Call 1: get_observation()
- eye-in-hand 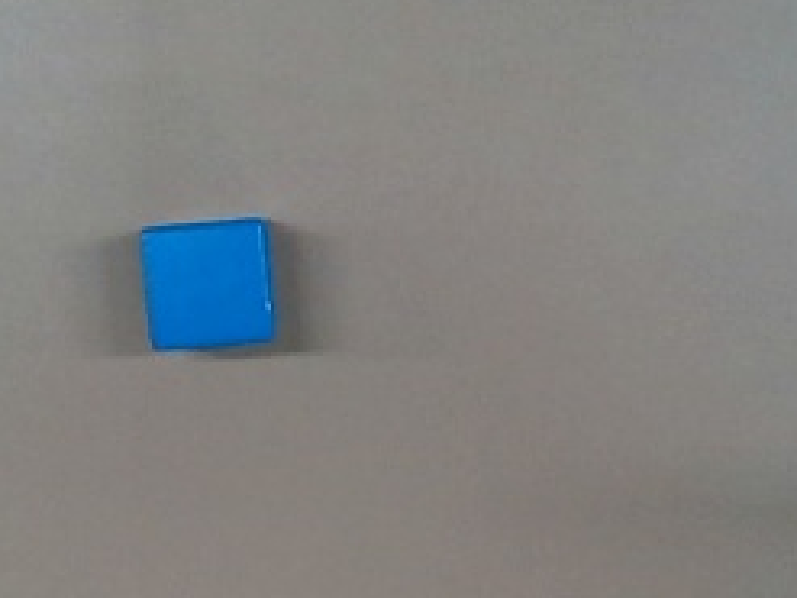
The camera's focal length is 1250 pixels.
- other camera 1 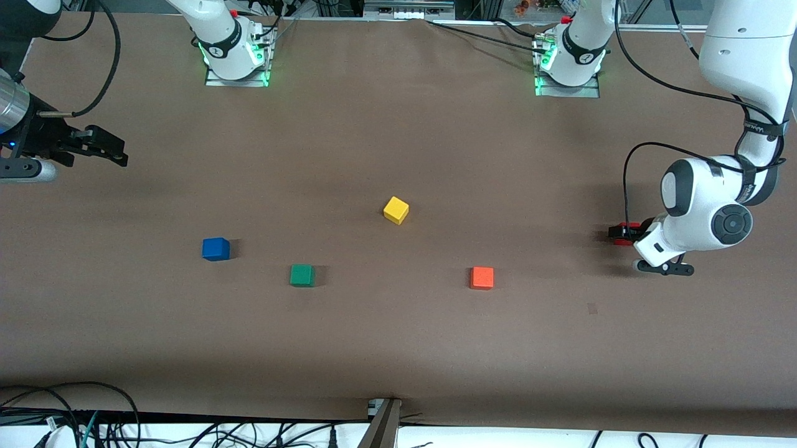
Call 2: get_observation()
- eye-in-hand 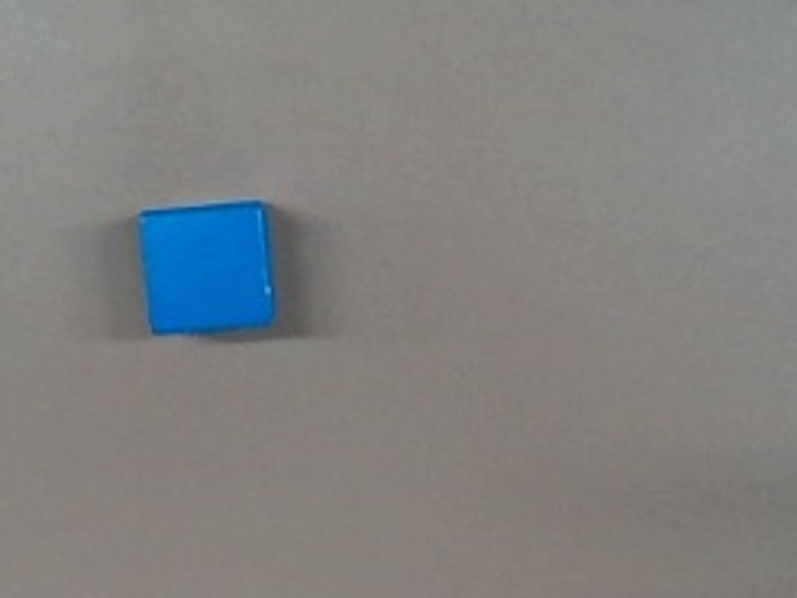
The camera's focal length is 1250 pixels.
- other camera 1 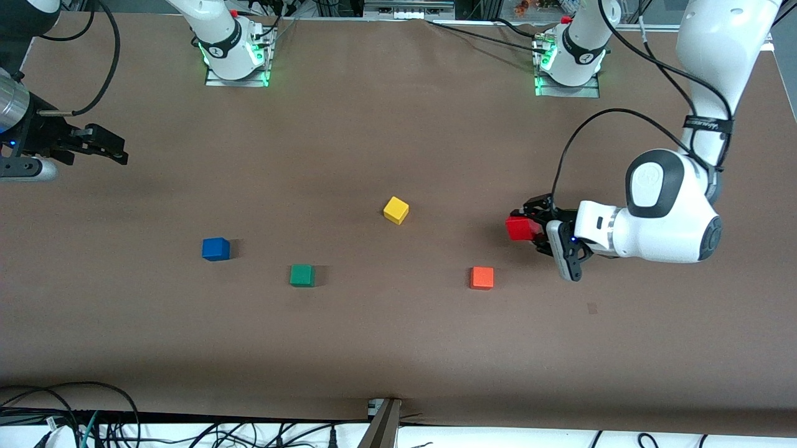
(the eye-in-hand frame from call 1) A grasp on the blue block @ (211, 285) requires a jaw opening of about five centimetres.
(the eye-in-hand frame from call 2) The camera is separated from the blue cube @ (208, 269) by fifty centimetres.
